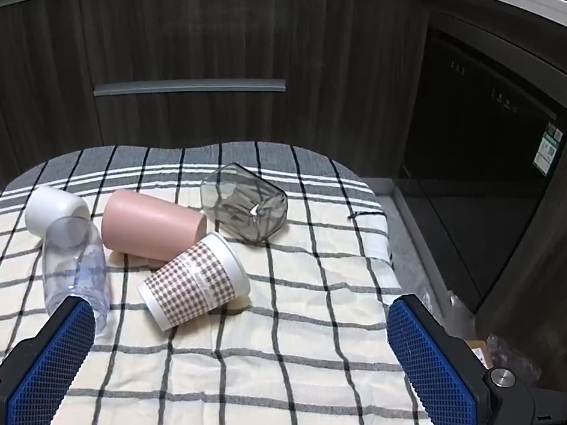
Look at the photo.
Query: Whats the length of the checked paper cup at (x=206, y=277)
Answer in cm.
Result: Approx. 9.4 cm.
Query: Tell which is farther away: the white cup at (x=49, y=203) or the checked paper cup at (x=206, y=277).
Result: The white cup.
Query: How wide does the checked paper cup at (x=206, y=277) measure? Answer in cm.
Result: Approx. 6.0 cm.
